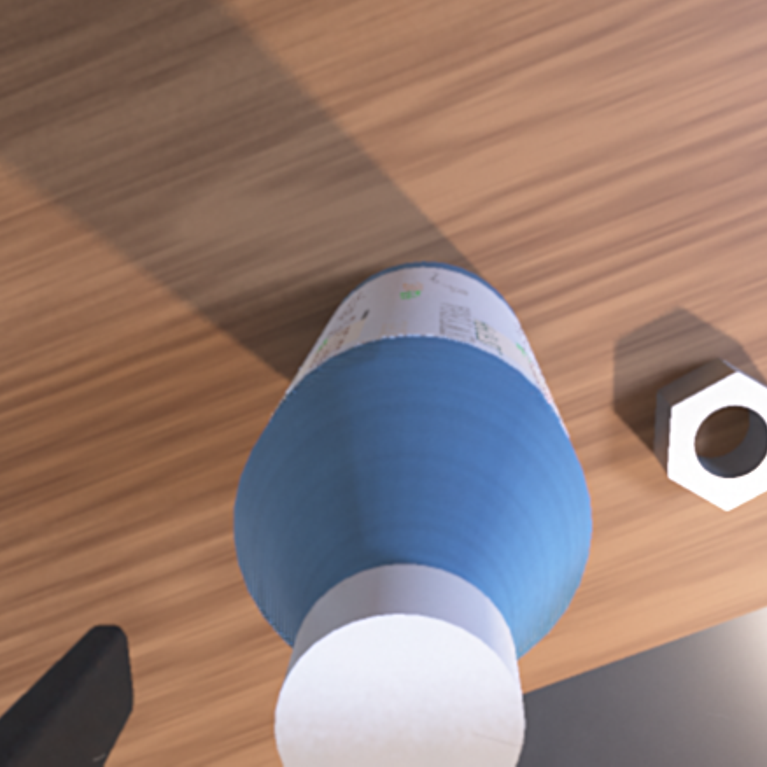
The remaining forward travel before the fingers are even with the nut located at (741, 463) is 152 millimeters.
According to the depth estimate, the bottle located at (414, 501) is 133 millimeters from the camera.
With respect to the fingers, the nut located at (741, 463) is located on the right.
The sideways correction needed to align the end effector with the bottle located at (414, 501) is 8 millimeters to the left.
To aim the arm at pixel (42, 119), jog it 126 millimeters to the left and 84 millimeters up.
